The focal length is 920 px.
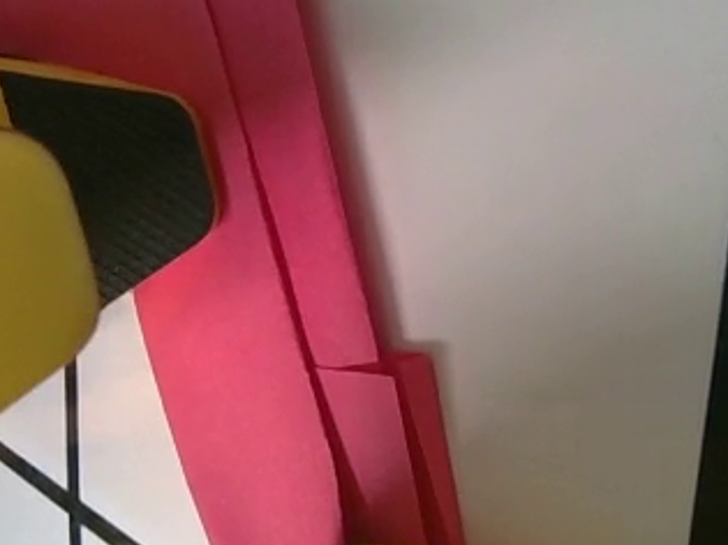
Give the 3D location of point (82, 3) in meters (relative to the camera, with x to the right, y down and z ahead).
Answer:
(-0.035, -0.033, 0.111)

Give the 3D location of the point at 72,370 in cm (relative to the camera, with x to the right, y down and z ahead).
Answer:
(-4.5, 1.5, 14.0)

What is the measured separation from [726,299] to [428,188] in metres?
0.029

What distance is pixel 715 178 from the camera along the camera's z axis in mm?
66

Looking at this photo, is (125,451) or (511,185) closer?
(511,185)

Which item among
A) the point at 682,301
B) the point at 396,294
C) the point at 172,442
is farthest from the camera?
the point at 172,442

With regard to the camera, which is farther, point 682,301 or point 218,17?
point 218,17

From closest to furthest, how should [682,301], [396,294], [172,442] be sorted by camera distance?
[682,301] → [396,294] → [172,442]

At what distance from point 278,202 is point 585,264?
0.034 metres

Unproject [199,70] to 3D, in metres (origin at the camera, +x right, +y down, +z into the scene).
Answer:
(-0.018, -0.022, 0.099)

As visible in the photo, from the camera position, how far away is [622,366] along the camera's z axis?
0.073m

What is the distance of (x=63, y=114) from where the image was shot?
9.4 centimetres

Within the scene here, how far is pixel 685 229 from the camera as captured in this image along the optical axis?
0.068m

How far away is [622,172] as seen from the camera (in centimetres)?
7.1

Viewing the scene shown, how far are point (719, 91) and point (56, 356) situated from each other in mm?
49

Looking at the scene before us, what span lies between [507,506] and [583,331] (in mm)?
19

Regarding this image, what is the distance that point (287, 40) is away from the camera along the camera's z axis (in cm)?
9.0

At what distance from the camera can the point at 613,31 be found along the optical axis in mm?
70

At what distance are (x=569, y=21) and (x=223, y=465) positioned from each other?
65 millimetres

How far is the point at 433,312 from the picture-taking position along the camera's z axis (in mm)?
86

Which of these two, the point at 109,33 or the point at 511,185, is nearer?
the point at 511,185

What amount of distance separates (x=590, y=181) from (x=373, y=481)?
37 millimetres

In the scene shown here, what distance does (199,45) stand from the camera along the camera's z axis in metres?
0.098
